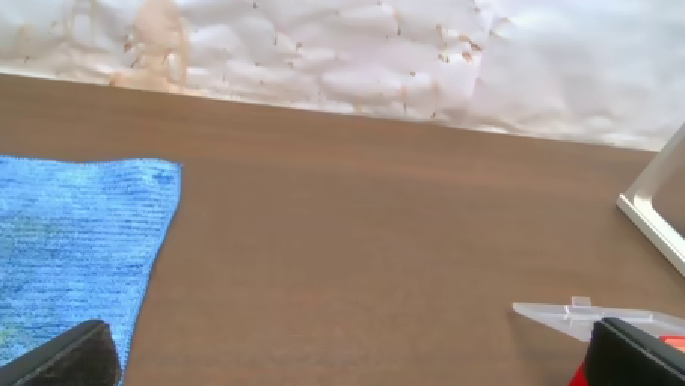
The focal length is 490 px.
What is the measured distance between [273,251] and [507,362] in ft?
0.614

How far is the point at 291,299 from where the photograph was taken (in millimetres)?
350

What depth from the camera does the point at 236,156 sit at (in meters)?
0.504

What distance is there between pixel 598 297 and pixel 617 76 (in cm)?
39.0

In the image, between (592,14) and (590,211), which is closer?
(590,211)

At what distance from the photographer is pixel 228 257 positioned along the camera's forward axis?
0.375m

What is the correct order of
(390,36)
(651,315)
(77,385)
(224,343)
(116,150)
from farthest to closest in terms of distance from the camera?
(390,36) > (116,150) > (651,315) > (224,343) > (77,385)

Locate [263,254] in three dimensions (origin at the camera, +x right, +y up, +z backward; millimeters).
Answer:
(-62, -47, -386)

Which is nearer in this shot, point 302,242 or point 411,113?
point 302,242

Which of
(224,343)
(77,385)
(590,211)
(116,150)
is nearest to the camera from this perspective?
(77,385)

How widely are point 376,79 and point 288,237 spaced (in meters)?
0.300

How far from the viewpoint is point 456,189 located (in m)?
0.523

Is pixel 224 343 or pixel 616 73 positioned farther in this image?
pixel 616 73

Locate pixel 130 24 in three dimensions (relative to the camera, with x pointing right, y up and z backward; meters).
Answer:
(-0.251, 0.200, -0.567)

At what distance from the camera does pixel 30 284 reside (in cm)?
31.6

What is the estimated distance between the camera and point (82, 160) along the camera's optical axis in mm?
448

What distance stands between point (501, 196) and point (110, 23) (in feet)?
1.608

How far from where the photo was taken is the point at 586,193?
564mm

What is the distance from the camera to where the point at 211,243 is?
1.259 ft

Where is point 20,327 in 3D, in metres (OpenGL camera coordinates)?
(-0.189, -0.079, -0.288)

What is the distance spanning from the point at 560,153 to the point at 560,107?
0.225 feet

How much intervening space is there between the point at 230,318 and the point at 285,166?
0.686 feet

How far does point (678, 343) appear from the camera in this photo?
0.289 metres
